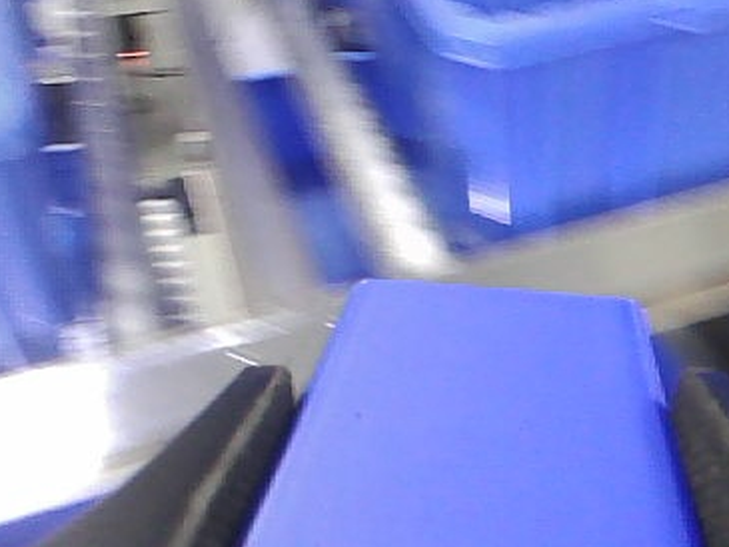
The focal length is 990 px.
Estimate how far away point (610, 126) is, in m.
0.605
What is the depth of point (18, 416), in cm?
55.9
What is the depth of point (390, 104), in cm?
72.5
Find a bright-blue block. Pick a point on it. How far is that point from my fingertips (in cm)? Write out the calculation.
Where the fingertips would meet: pixel (486, 441), depth ~ 12.0 cm
Bright-blue block: pixel (478, 518), depth ~ 9.2 cm
Ahead = object depth - fingertip depth = 9.2 - 12.0 = -2.8 cm
Right of the fingertips ~ -0.1 cm
Down from the fingertips ~ 0.0 cm
Total distance = sqrt(ahead**2 + right**2 + down**2) = sqrt((-2.8)**2 + (-0.1)**2 + 0.0**2) = 2.8 cm
